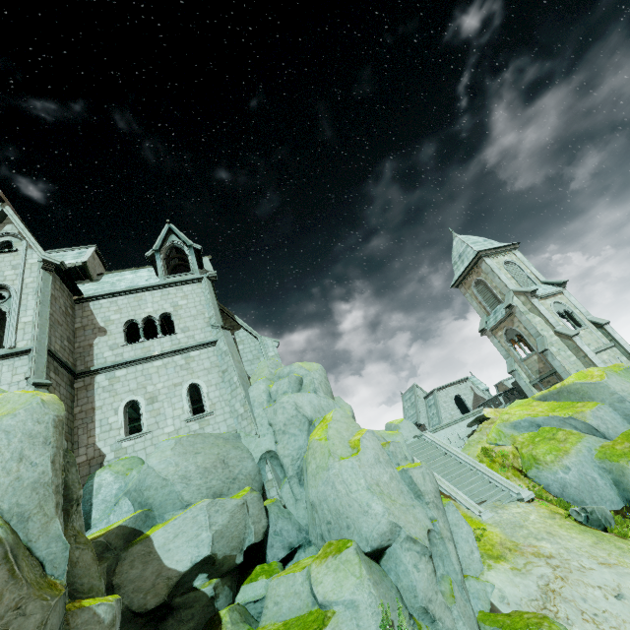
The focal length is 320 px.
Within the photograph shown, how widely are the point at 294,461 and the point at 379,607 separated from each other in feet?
22.3

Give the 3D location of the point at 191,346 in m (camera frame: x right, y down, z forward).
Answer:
(-7.31, 1.83, 18.64)

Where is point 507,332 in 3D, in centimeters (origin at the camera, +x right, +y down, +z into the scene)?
(1865, 167, 3053)

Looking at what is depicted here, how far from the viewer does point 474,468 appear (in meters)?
18.0

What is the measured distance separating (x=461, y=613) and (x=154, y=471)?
37.1 ft

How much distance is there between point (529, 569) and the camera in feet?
37.6

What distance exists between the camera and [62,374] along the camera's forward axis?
15625 mm

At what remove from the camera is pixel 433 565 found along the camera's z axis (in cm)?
1045

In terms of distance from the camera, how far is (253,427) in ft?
52.4

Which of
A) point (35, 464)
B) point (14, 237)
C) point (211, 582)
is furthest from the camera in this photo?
point (14, 237)

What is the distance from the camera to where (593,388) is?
1939cm

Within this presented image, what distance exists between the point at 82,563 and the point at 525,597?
520 inches

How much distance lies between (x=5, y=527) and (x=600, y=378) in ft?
87.1

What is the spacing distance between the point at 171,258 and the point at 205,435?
15821 mm

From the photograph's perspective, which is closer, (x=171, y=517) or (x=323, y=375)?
(x=171, y=517)

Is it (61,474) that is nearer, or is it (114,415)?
(61,474)

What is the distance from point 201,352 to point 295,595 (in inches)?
502

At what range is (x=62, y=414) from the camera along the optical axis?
6.39 m

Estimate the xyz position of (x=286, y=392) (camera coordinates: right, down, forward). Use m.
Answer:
(-1.43, 3.95, 16.11)

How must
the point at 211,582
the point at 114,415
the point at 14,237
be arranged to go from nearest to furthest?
the point at 211,582 < the point at 114,415 < the point at 14,237

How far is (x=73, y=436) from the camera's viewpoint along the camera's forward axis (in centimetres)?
1524

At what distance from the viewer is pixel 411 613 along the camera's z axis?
9.29 metres

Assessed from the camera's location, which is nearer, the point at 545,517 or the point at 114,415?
the point at 545,517
